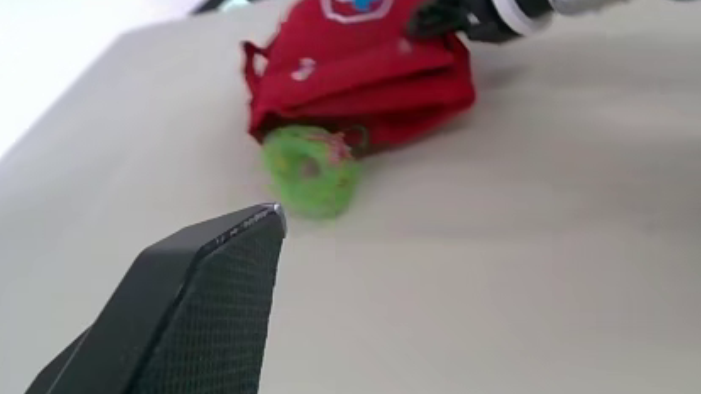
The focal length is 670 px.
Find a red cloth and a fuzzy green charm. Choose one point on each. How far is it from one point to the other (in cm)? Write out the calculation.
Red cloth: pixel (344, 71), depth ≈ 47.0 cm
Fuzzy green charm: pixel (310, 161), depth ≈ 44.2 cm
Offset in the image plane ≈ 6.6 cm
Depth offset = 47.0 − 44.2 = 2.8 cm
Distance = √(offset in the image plane² + depth offset²) = √(6.6² + 2.8²) = 7.2 cm
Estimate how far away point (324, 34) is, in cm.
53.5
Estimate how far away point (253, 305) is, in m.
0.086
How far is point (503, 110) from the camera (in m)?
0.469
